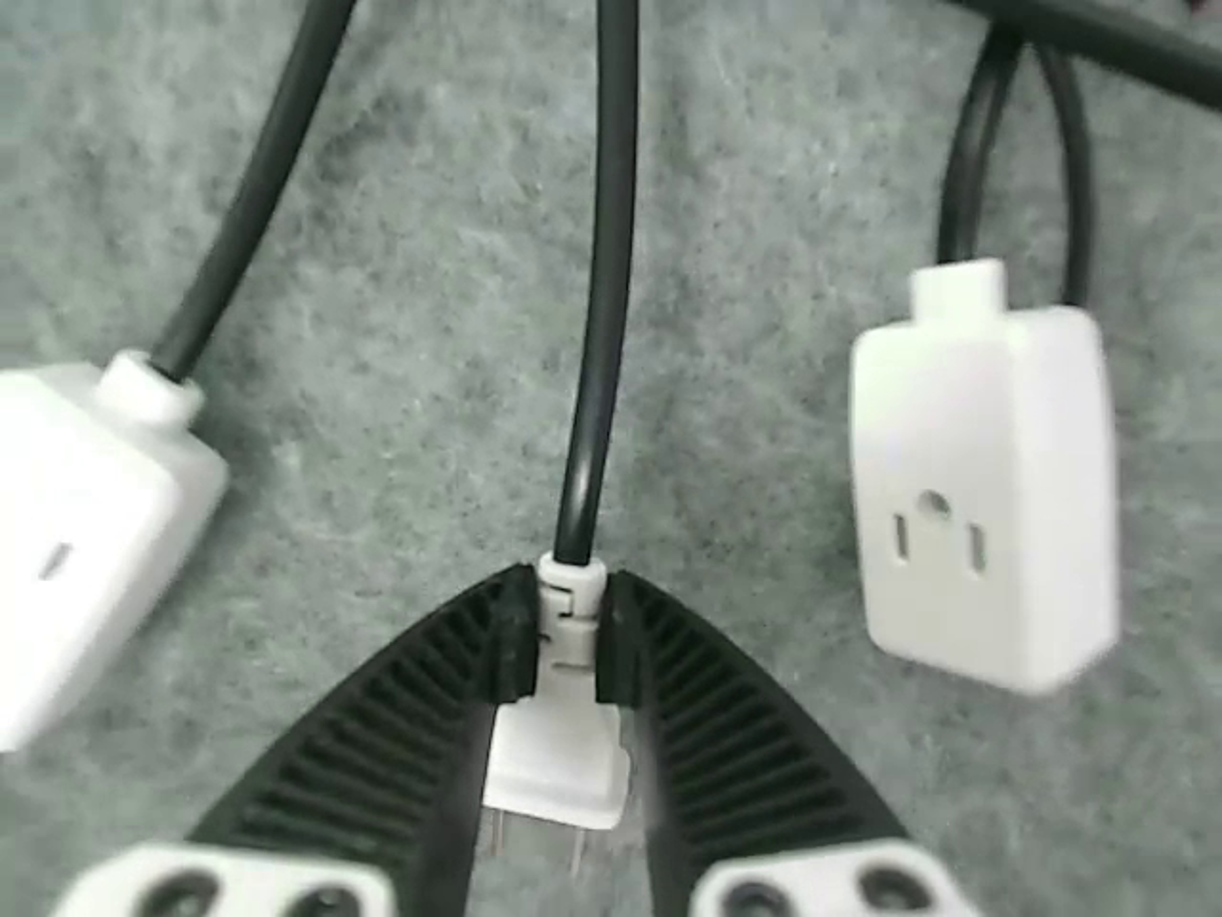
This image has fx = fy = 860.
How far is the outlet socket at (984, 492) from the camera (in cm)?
12.2
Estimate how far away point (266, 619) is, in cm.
14.7
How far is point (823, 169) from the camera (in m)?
0.129
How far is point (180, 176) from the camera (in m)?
0.129
